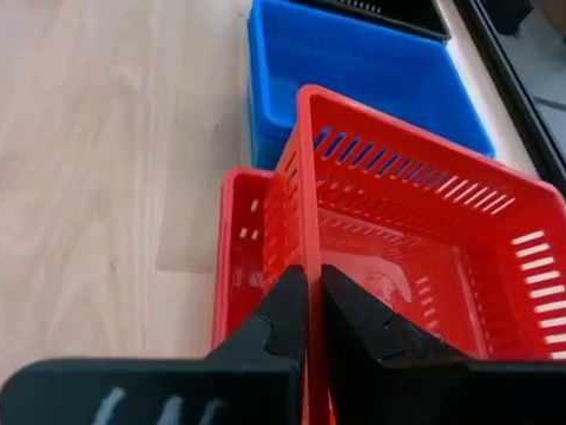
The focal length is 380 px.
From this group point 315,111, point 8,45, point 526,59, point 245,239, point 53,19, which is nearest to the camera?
point 315,111

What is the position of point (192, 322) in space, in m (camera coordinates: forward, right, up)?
(0.199, -0.047, -0.058)

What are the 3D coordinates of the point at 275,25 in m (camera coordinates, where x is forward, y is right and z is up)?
(0.260, -0.005, 0.127)

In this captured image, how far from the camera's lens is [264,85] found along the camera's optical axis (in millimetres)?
205

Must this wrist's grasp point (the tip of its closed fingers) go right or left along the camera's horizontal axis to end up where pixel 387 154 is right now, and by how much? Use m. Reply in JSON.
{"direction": "right", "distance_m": 0.038}

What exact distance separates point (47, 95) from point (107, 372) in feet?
0.861

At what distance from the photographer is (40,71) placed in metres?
0.248

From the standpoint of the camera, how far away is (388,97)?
31.9 cm

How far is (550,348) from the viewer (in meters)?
0.180

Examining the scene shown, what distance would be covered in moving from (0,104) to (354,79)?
0.800ft

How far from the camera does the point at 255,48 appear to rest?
22.9 centimetres

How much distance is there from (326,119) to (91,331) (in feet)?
0.483

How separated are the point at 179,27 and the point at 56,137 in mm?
149

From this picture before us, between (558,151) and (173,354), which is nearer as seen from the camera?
(173,354)

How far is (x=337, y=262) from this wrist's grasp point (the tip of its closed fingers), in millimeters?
70

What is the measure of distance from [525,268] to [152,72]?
269mm

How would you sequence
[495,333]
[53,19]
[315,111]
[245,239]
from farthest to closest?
[53,19], [495,333], [245,239], [315,111]

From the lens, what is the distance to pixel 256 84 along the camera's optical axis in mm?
217

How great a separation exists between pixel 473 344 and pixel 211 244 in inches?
5.87

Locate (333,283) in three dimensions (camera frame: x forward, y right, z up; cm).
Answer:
(9.0, 1.2, -1.7)

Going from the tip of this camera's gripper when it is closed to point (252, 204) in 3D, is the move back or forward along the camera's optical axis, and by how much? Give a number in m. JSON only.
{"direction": "forward", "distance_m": 0.072}

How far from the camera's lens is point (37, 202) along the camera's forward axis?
0.669 ft

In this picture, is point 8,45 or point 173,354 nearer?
point 173,354

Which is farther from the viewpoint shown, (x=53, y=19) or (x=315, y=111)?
(x=53, y=19)

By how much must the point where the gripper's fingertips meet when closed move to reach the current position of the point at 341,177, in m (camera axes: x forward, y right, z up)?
(0.067, 0.019, 0.035)

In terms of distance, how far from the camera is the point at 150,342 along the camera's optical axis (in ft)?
0.615

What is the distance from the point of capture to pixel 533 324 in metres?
0.188
